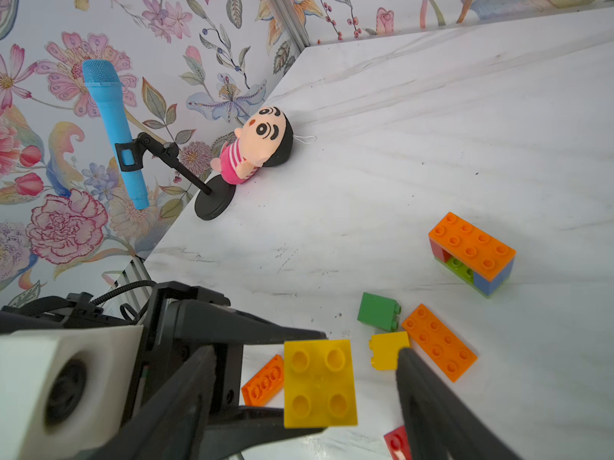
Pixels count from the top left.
how about the yellow square brick @ (319, 369), up or down from the gripper axis in the gripper cam?
down
What is the projected distance from the fingertips to the blue brick @ (482, 285) along the approach direction? Measure in millimetres. Number only.
127
The yellow square brick @ (319, 369): how far in front of the fingers, along the direction the hand points? Measure in millimetres. Number only.
9
